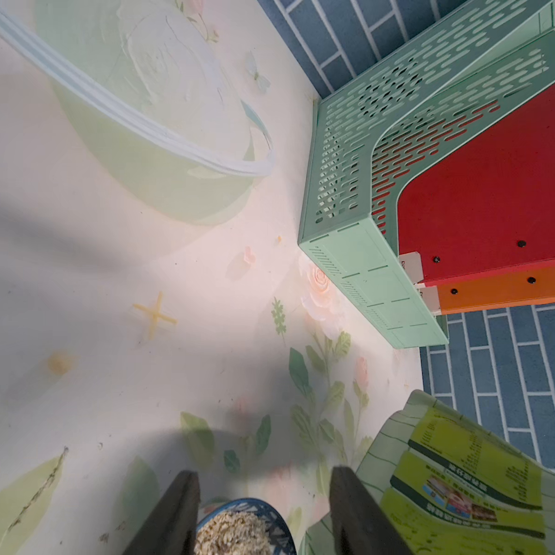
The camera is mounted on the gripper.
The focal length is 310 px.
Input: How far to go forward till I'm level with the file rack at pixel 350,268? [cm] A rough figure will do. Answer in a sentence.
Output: In the pointing direction, the distance still to close between the jaws and the file rack at pixel 350,268 is 31 cm.
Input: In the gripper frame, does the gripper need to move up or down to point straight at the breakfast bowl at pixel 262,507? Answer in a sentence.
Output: In the gripper's frame, pointing straight at the breakfast bowl at pixel 262,507 requires the gripper to move down.
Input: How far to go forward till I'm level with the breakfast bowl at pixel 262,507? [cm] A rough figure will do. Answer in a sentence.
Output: In the pointing direction, the distance still to close between the jaws and the breakfast bowl at pixel 262,507 is 5 cm.
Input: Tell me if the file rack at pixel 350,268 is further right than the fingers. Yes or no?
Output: Yes.
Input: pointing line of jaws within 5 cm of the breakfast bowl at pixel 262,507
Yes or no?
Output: No.
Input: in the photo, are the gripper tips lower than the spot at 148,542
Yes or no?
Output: No.
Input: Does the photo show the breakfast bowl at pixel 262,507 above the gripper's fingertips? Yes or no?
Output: No.
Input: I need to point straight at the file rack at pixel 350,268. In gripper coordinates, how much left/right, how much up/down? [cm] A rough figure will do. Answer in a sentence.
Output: The sideways and vertical offset from the gripper's axis to the file rack at pixel 350,268 is 11 cm right and 6 cm down.
